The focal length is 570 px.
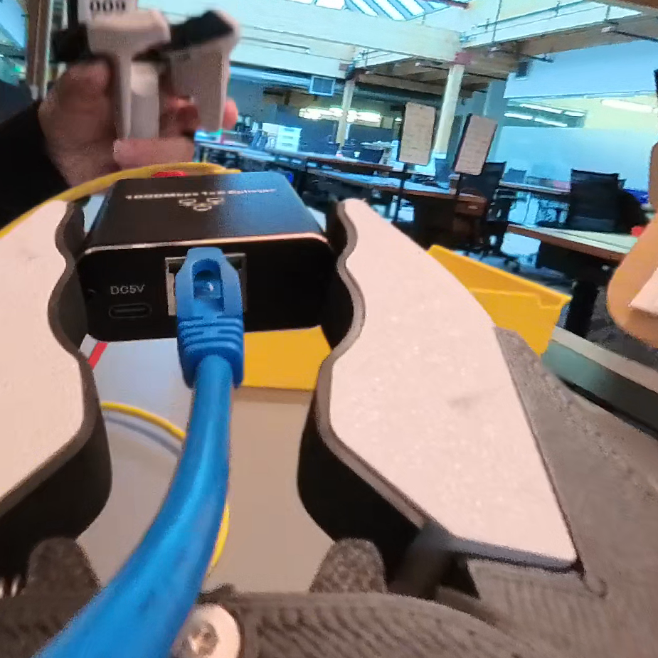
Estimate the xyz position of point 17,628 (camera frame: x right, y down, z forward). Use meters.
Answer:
(-0.028, 0.026, 0.050)

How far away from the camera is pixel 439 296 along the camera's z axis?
0.337ft

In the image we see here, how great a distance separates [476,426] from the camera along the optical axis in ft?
0.27

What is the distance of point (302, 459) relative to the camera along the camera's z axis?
0.280 feet

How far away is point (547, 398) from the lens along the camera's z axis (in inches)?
3.50

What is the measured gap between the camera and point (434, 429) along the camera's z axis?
0.08 m

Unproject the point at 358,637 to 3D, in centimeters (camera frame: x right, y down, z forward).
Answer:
(0.1, 2.6, 5.7)

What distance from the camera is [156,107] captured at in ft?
1.01

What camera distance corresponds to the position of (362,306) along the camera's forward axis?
0.10m

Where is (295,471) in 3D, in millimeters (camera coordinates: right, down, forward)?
(-26, 85, 379)

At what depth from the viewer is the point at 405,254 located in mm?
112

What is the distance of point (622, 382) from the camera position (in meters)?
0.70
